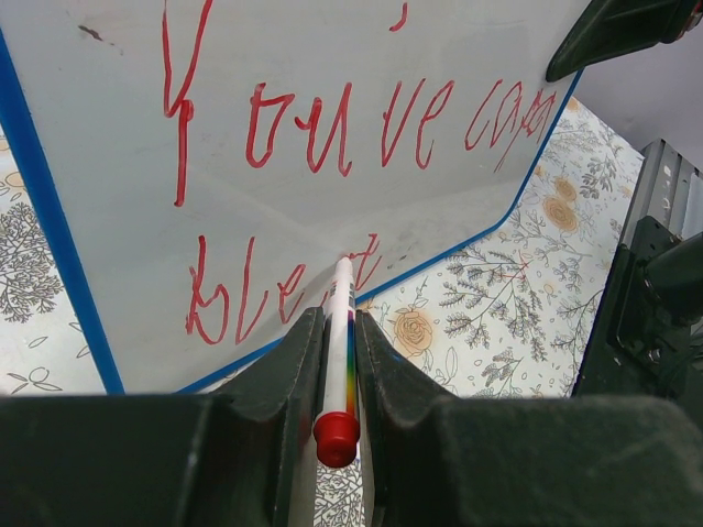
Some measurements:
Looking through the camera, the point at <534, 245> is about 35.9 cm away.
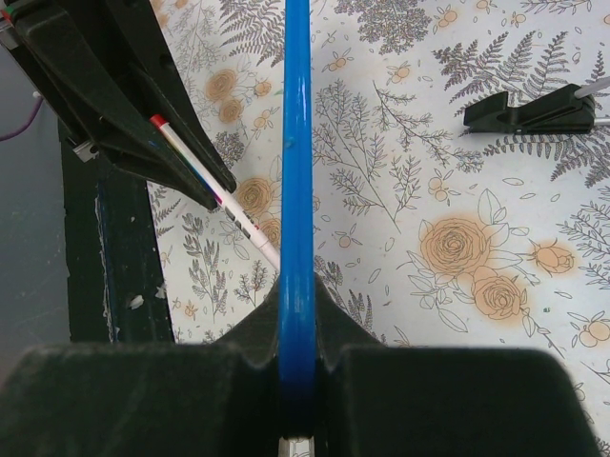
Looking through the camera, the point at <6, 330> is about 41.4 cm away.
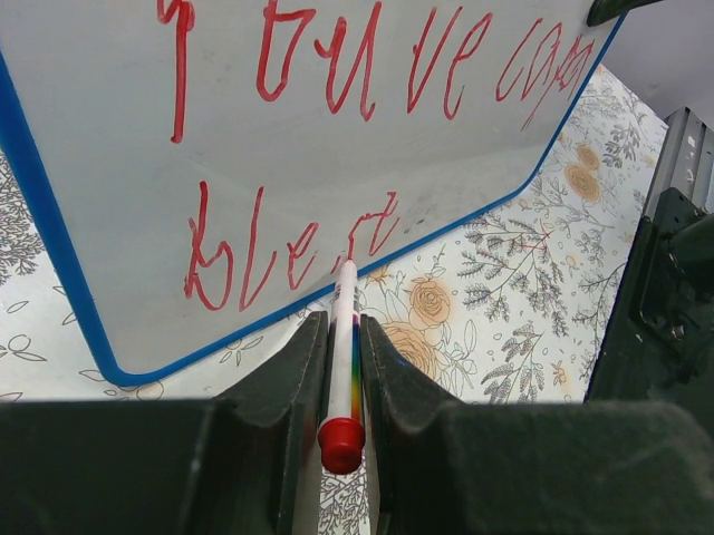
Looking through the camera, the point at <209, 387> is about 18.3 cm away.
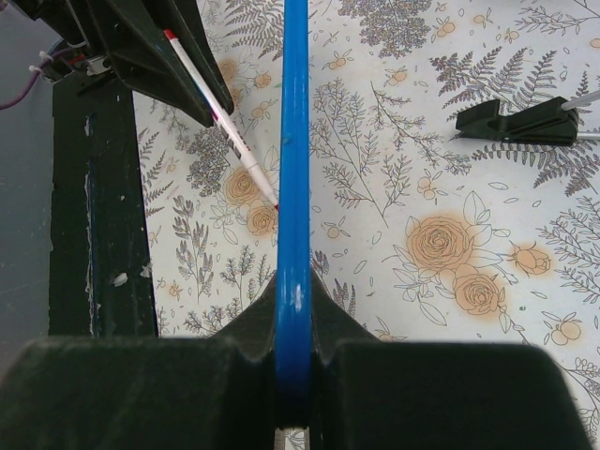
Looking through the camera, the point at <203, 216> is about 33.3 cm away.
